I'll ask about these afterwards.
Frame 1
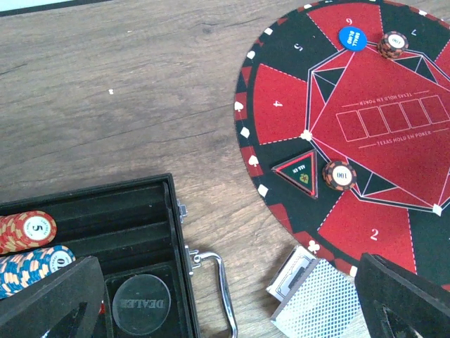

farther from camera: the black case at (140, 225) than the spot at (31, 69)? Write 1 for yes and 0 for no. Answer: 0
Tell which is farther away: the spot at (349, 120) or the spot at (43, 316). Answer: The spot at (349, 120)
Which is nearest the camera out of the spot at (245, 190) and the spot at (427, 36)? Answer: The spot at (245, 190)
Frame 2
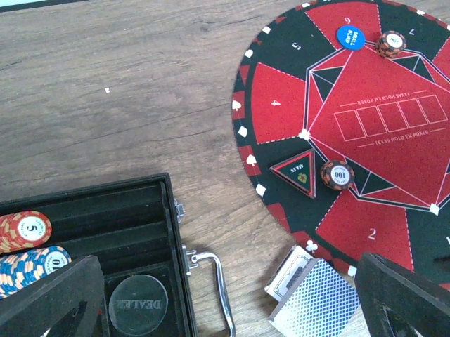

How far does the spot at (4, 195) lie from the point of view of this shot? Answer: 12.7 inches
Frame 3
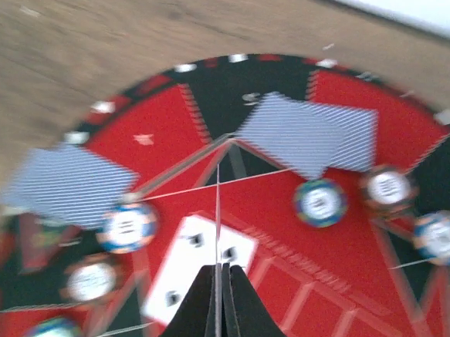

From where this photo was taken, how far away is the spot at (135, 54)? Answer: 13.2 inches
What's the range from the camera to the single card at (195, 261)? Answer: 9.8 inches
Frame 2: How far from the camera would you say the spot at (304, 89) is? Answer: 16.2 inches
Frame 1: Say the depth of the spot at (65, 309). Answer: 2.9 inches
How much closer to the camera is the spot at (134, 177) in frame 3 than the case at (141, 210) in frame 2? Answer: 1.9 inches
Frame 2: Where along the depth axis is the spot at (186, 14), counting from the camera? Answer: 17.1 inches
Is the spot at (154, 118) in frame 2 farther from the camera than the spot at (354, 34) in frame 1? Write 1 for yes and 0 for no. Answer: 0
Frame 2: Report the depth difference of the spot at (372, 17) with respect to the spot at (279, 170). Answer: 4.3 inches
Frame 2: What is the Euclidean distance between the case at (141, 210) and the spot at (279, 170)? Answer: 7.2 inches
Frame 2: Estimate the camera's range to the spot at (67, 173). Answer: 13.3 inches
